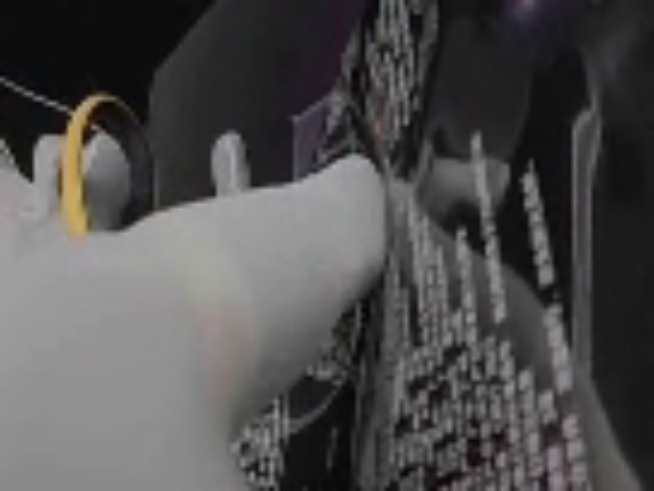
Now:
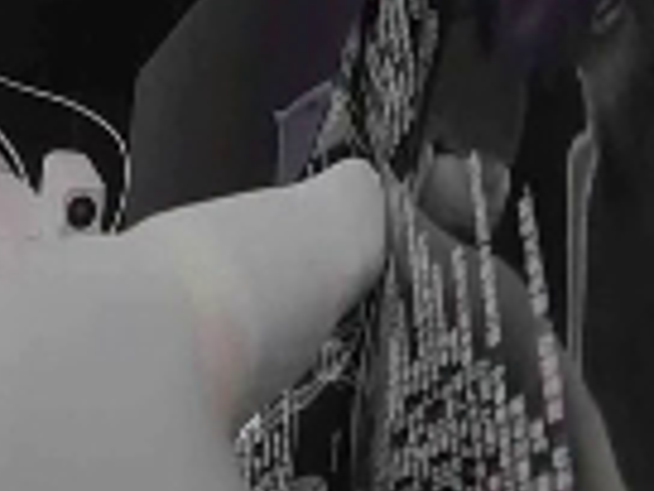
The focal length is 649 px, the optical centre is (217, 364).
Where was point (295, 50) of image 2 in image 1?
[312, 56]
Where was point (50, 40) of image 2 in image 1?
[66, 40]
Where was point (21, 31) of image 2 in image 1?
[37, 30]
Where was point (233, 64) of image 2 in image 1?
[249, 68]
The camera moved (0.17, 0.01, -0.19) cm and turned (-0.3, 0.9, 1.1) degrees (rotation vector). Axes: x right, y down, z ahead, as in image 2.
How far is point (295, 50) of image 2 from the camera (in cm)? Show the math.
Match in image 1: (312, 56)
Lens distortion: too large to triangulate
Depth ≈ 43.9 cm
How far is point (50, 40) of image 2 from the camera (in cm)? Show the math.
Match in image 1: (66, 40)
Lens distortion: too large to triangulate
Depth ≈ 133.1 cm
